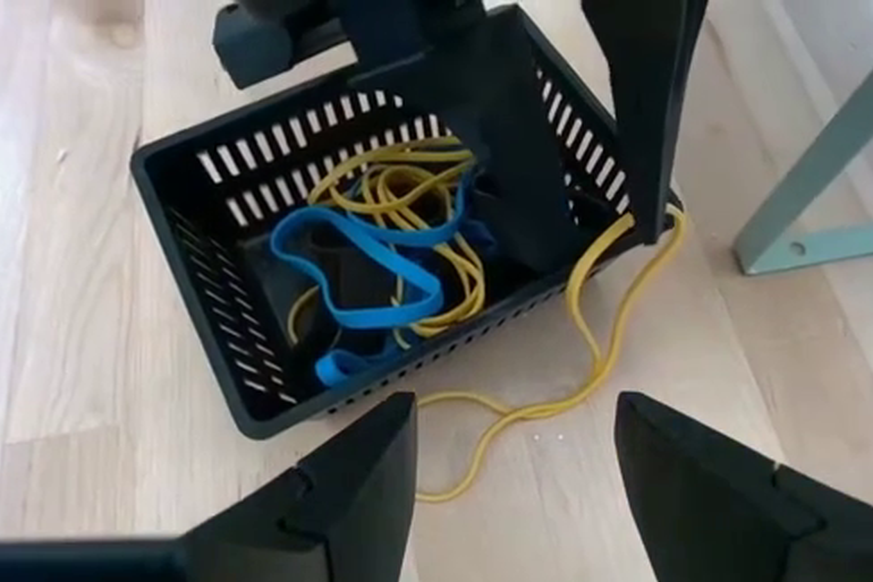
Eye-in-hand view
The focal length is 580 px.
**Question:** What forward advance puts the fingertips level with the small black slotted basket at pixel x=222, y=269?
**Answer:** 11.1 centimetres

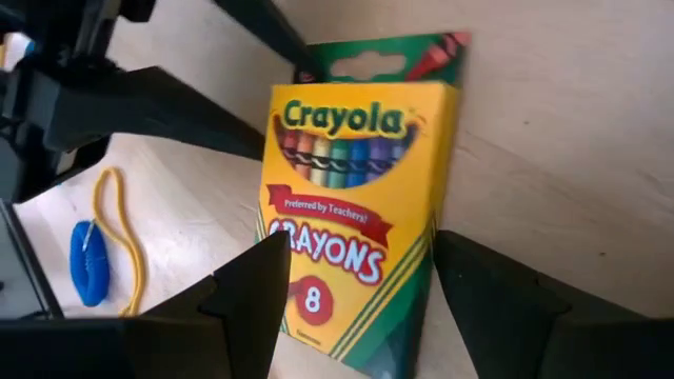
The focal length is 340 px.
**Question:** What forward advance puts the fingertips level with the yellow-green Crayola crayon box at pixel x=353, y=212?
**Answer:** 1.0 centimetres

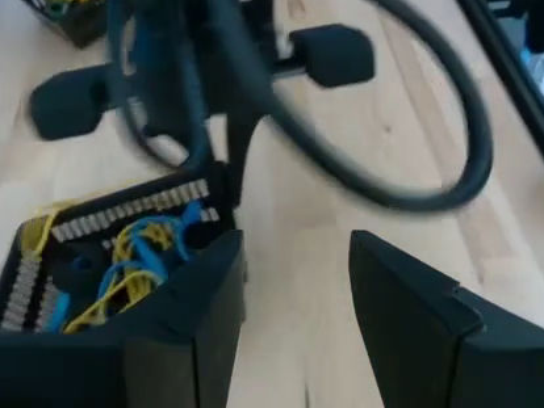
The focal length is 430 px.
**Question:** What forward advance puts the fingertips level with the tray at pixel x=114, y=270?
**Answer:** 14.7 centimetres

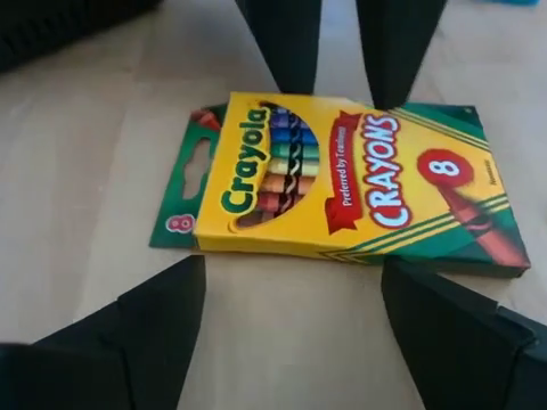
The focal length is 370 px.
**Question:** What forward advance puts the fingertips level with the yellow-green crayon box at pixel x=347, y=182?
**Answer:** 2.3 centimetres

